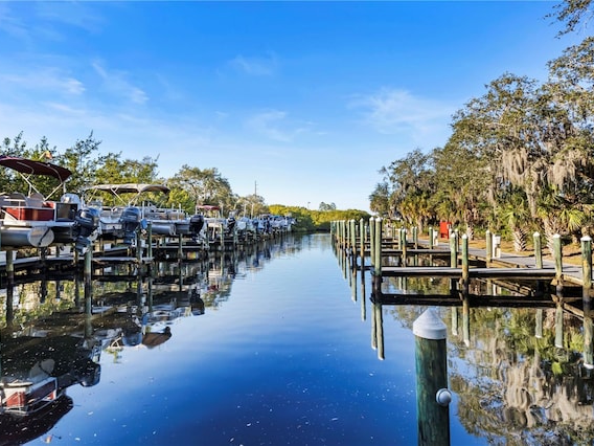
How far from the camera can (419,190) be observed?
38911mm

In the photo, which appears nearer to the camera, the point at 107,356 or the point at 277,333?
the point at 107,356

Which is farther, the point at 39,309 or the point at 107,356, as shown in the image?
the point at 39,309

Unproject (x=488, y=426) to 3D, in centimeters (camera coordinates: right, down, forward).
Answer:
(198, 210, 448)

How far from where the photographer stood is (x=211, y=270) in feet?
64.8

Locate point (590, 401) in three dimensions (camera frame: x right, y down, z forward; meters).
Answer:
(3.45, 2.10, 5.13)

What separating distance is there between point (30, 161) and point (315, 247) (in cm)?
2689

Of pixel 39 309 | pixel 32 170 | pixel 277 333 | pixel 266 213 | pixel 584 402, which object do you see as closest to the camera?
pixel 584 402

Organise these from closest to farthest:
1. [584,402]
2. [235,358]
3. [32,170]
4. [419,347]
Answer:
[419,347], [584,402], [235,358], [32,170]

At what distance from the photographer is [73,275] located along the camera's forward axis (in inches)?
648

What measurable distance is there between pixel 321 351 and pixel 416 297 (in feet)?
19.4

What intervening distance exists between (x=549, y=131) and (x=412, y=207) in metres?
20.2

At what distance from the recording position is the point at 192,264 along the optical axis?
74.5 ft

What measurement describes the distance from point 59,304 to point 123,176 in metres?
24.9

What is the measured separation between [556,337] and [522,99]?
561 inches

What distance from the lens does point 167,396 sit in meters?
5.15

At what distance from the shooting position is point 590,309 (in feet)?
32.9

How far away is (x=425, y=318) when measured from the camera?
2978mm

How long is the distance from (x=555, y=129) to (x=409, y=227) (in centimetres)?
2598

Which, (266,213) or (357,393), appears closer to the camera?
(357,393)

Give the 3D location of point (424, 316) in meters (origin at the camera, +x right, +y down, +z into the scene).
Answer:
(0.88, 0.65, 3.01)

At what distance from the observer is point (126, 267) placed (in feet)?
68.8

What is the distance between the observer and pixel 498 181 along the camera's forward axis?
2011cm
